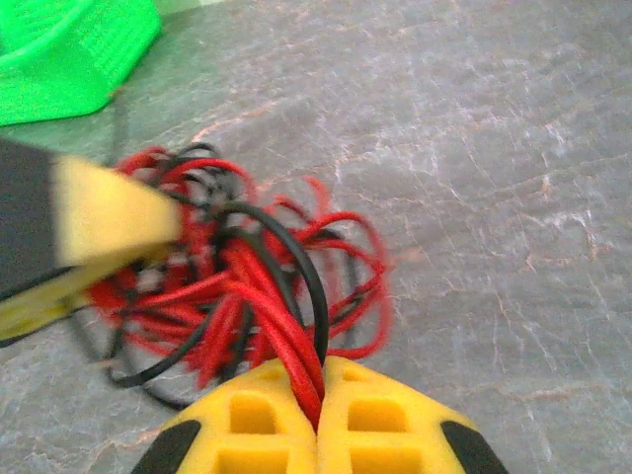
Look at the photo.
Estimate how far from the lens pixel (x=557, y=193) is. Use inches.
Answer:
8.9 in
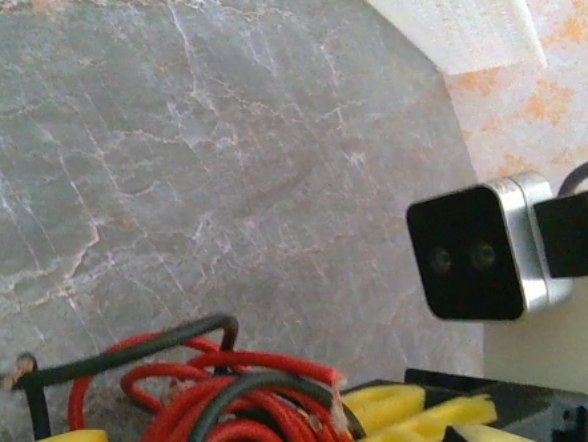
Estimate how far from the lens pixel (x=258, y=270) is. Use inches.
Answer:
7.9 in
